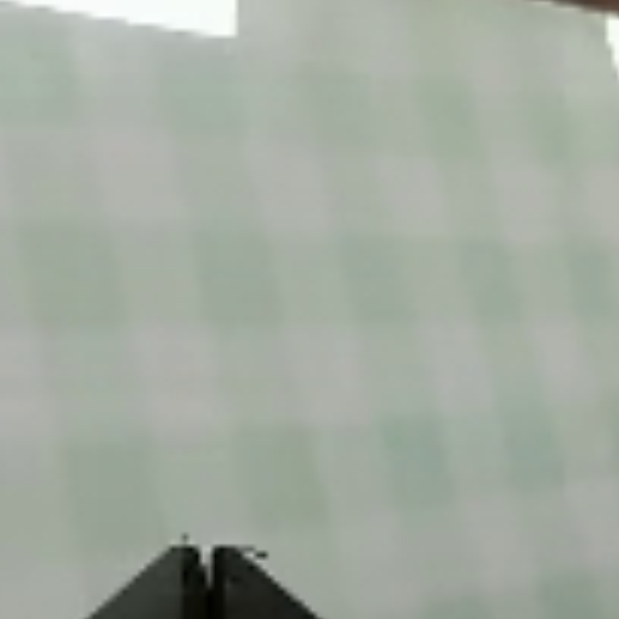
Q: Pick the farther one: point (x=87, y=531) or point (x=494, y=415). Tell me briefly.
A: Point (x=494, y=415).
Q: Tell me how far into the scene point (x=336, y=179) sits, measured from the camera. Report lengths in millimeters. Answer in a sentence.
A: I'd say 620 millimeters.
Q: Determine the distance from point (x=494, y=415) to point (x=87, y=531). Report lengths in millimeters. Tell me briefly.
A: Around 226 millimeters, point to point.
